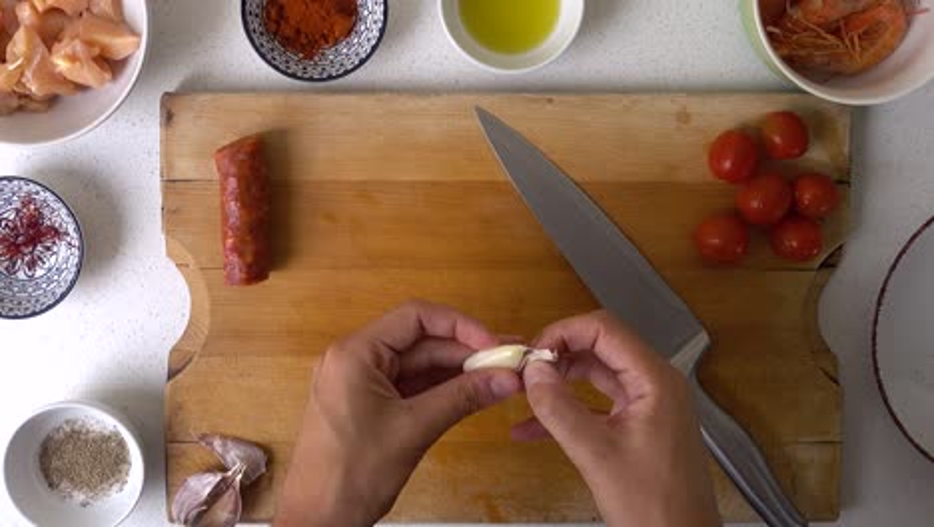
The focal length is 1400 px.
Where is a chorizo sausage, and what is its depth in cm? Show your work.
Pixel: (244, 210)
Endpoints: (242, 138), (246, 284)
Size in the image = √((246 − 242)² + (284 − 138)²) = 146 px
Physical size ≈ 8.3 cm
Distance from the camera = focal length × physical size / size in the image = 1400 × 8.3 / 146 = 79.6 cm
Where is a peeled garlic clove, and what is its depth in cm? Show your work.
Pixel: (507, 358)
Endpoints: (464, 362), (555, 354)
Size in the image = √((555 − 464)² + (362 − 354)²) = 91 px
Physical size ≈ 4.7 cm
Distance from the camera = focal length × physical size / size in the image = 1400 × 4.7 / 91 = 72.3 cm
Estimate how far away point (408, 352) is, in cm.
75.4
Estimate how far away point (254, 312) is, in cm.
81.6
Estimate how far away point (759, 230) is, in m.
0.82
